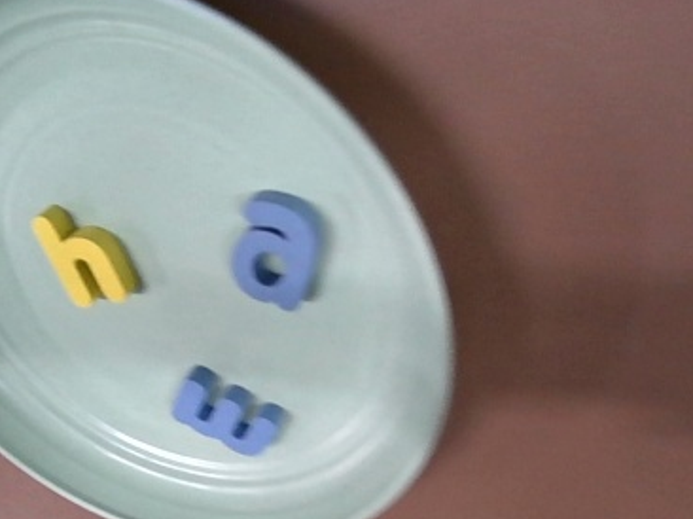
> Longest side of the small blue foam letter located at (x=275, y=262) — how long?
About 0.033 meters.
> The small blue foam letter located at (x=275, y=262) — how wide is it in reality?
About 0.023 meters.
